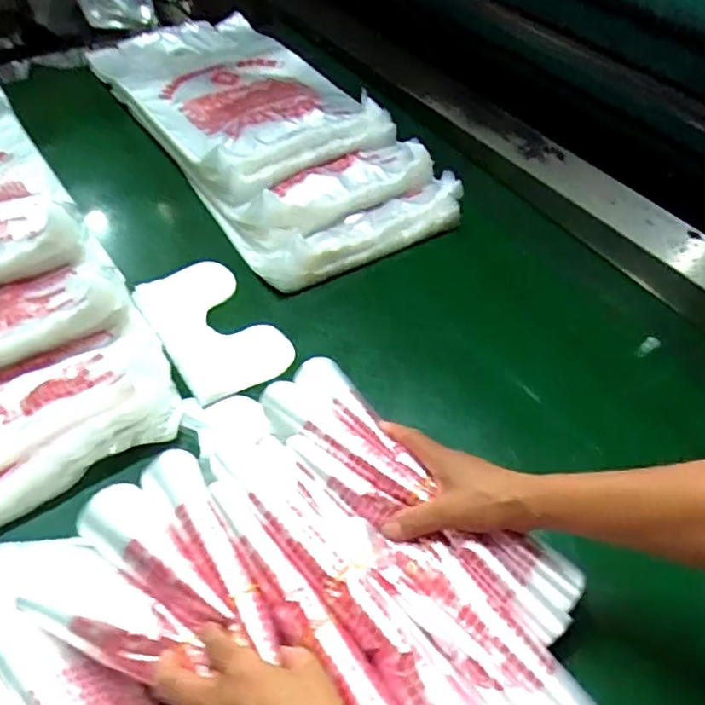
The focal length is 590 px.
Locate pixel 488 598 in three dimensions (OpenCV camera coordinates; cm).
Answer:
(9.9, 17.9, 43.6)

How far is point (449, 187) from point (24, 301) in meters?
0.54

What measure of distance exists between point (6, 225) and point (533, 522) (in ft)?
2.08

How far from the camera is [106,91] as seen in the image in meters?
0.92

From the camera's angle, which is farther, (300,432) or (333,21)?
(333,21)

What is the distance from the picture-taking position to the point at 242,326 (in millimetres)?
668

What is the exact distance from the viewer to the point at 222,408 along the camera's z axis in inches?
24.12

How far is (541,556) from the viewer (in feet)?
1.51

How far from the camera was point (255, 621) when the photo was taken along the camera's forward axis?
0.41m

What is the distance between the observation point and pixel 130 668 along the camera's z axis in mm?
408

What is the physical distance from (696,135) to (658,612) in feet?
1.68

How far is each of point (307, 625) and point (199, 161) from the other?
591mm

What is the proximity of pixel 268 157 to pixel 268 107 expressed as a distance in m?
0.12

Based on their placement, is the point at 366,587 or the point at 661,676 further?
the point at 661,676

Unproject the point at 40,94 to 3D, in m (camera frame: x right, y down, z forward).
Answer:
(-0.479, -0.397, 0.902)

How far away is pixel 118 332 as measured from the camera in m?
0.65

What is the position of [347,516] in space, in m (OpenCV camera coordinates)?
(-0.004, 0.129, 0.468)

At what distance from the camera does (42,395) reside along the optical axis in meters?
0.59

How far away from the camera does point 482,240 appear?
816 millimetres

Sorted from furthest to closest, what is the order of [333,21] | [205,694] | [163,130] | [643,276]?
[333,21] → [163,130] → [643,276] → [205,694]

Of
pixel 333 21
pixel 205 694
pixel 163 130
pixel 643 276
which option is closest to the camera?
pixel 205 694

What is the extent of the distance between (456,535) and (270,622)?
0.15 metres

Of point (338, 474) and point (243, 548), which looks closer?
point (243, 548)
